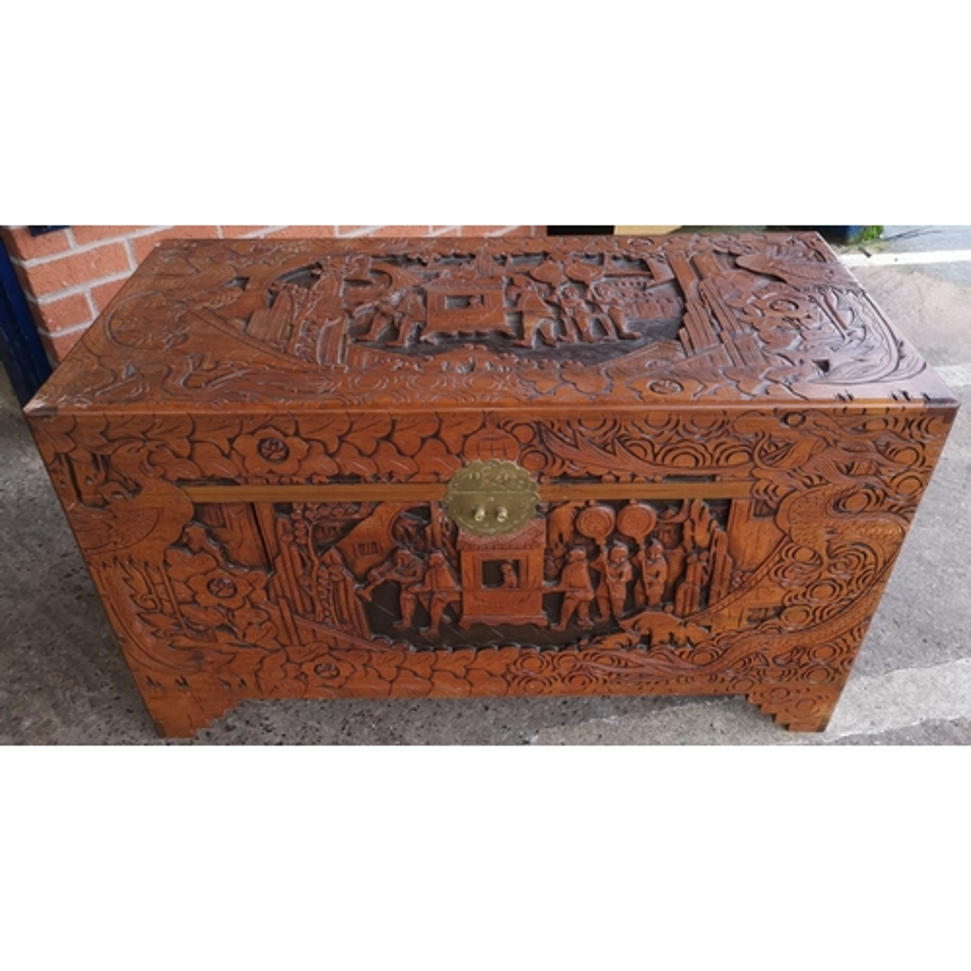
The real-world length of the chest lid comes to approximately 98 centimetres.
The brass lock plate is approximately 11 centimetres in width.
